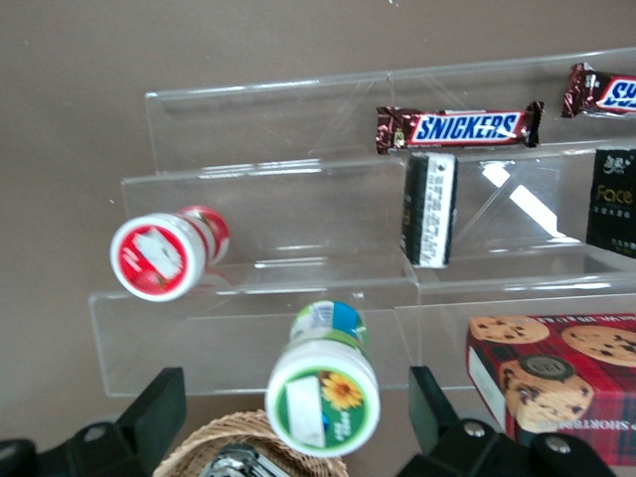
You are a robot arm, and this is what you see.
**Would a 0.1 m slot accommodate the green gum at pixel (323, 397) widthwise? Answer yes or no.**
yes

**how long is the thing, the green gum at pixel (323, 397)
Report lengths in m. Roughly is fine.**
The estimated length of the green gum at pixel (323, 397) is 0.09 m.

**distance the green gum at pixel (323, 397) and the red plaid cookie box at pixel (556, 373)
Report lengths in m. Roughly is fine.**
The vector from the green gum at pixel (323, 397) to the red plaid cookie box at pixel (556, 373) has a length of 0.12 m.

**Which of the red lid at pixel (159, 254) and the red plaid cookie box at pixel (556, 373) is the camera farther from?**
Of the red lid at pixel (159, 254) and the red plaid cookie box at pixel (556, 373), the more distant from the viewpoint is the red lid.

